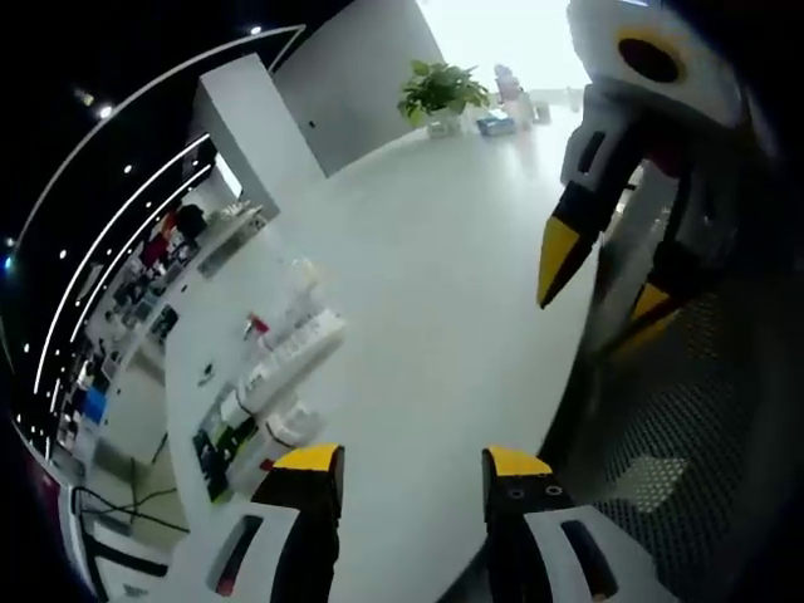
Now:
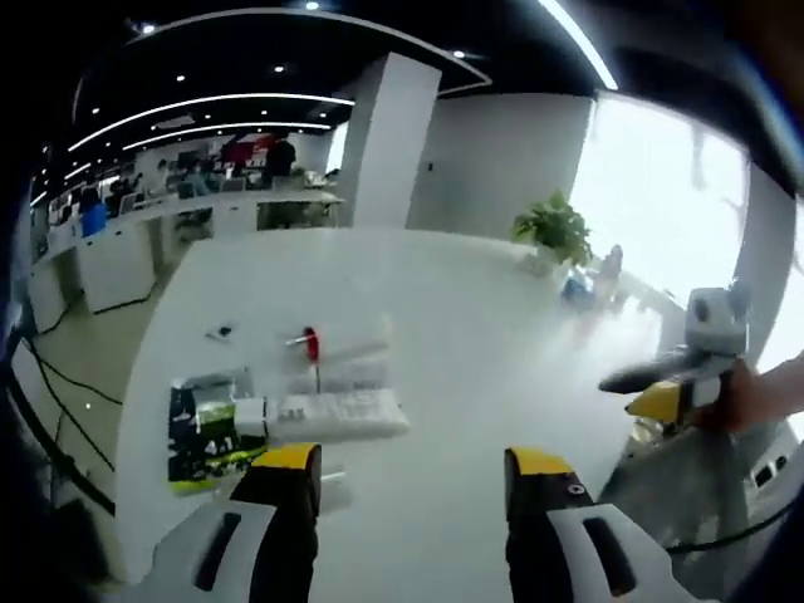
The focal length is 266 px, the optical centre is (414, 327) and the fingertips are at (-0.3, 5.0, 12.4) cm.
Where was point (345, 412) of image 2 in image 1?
[290, 350]
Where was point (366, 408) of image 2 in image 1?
[307, 336]
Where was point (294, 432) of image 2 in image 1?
[266, 397]
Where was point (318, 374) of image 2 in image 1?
[265, 339]
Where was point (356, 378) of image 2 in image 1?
[295, 320]
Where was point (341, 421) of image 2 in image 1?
[289, 361]
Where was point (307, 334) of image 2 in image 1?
[250, 319]
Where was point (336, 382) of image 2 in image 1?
[281, 334]
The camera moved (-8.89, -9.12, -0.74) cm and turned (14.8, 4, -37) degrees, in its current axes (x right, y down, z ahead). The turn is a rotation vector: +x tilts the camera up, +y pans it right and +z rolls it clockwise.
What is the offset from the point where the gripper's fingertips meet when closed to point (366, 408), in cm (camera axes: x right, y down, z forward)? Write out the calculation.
Match in image 1: (307, 336)
Lens distortion: small
Corrected for the turn = (307, 336) rotated by (-14.8, -4, 37) degrees = (280, 327)
Disparity in x = 280 - 366 = -86 px
Pixels from centre = 280 - 414 = -134 px
Depth = (focal length · move right - pixels from centre · move ahead) / disparity = (266 · (-8.89) - (-134) · (-0.74)) / (-86) = (-2364.74 - 99.16) / (-86) = -2463.9 / (-86) = 28.7 cm
Right of the camera ≈ -5.4 cm
Down from the camera ≈ 9.2 cm
From the fingertips = (right, down, depth) - fingertips = (-5.4, 9.2, 28.7) - (-0.3, 5.0, 12.4) = (-5.1, 4.2, 16.3) cm
Would closing now pinch that exact spot? no
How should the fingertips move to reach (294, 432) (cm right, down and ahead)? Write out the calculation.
Match in image 1: (266, 397)
Lens distortion: too large to triangulate
Estimated depth ≈ 23.2 cm
Right of the camera ≈ -12.0 cm
Down from the camera ≈ 10.5 cm
From the fingertips = (right, down, depth) - fingertips = (-12.0, 10.5, 23.2) - (-0.3, 5.0, 12.4) = (-11.7, 5.5, 10.8) cm
Would closing now pinch that exact spot? no
